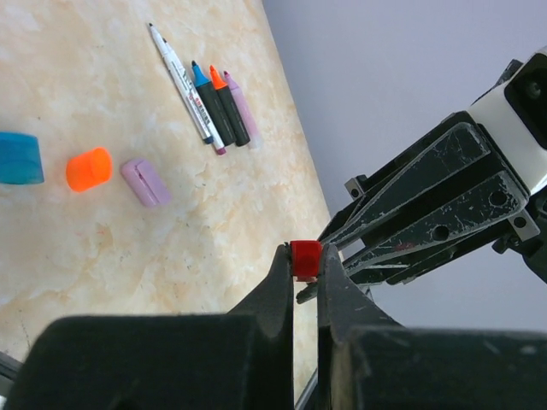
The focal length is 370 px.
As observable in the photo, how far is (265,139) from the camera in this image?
1.753 feet

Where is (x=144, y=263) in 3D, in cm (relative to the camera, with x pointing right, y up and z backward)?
(-10.7, -4.9, -32.2)

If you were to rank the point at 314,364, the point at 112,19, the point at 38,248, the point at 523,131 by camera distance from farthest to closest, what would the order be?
the point at 314,364
the point at 112,19
the point at 38,248
the point at 523,131

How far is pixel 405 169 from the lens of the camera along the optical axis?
193 mm

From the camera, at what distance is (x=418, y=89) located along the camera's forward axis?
23.92 inches

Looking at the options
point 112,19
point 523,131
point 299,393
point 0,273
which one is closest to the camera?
point 523,131

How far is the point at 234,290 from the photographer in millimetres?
408

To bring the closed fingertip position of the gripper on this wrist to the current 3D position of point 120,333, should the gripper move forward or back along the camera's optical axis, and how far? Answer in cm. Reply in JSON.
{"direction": "back", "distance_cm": 11.3}

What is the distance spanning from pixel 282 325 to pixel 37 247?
0.239 metres

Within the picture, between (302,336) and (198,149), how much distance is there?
11.13 inches

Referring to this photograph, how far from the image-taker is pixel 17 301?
0.240m

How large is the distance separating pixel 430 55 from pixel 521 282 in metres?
0.427

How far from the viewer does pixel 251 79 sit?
541 millimetres

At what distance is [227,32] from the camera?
20.22 inches

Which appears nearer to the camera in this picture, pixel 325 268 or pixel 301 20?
pixel 325 268

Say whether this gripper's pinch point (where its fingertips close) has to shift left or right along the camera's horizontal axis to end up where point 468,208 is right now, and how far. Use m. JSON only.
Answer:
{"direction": "right", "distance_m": 0.085}

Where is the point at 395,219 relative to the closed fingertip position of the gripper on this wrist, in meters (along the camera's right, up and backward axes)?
(0.051, 0.012, -0.045)

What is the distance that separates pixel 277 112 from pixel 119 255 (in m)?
0.360

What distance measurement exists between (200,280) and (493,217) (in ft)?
0.900

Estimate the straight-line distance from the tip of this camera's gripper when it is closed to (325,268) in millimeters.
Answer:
32

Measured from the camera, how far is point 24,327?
0.788 ft

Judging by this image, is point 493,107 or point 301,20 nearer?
point 493,107

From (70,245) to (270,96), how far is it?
0.386 m

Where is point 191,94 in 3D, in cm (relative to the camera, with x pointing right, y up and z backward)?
(-8.7, 11.9, -40.5)

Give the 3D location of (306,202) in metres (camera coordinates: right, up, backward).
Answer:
(0.055, 0.004, -0.600)

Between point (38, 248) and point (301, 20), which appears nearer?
point (38, 248)

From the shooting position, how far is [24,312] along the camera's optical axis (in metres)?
0.242
